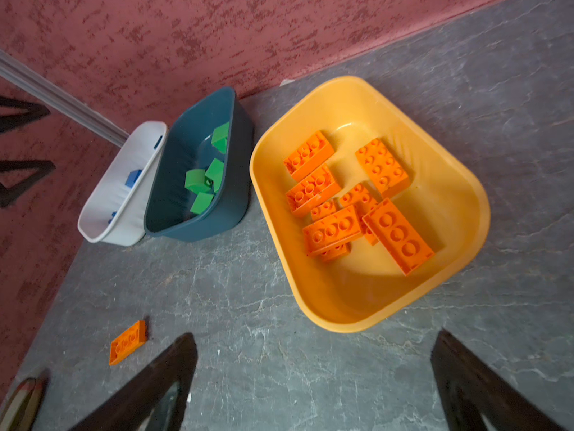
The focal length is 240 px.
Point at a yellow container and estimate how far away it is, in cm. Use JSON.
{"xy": [349, 291], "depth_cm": 24.7}
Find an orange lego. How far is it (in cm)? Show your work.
Pixel: (385, 221)
Endpoints: (384, 246), (410, 225)
Size in pixels = sqrt((410 - 384)^2 + (246 - 225)^2) = 33 px
Physical size ≈ 3.0 cm
Depth = focal length * physical size / size in pixels = 240 * 3.0 / 33 = 21.8 cm
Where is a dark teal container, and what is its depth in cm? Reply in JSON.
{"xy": [189, 152], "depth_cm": 47.6}
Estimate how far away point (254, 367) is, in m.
0.27
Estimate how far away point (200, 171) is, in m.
0.43
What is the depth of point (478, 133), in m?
0.25
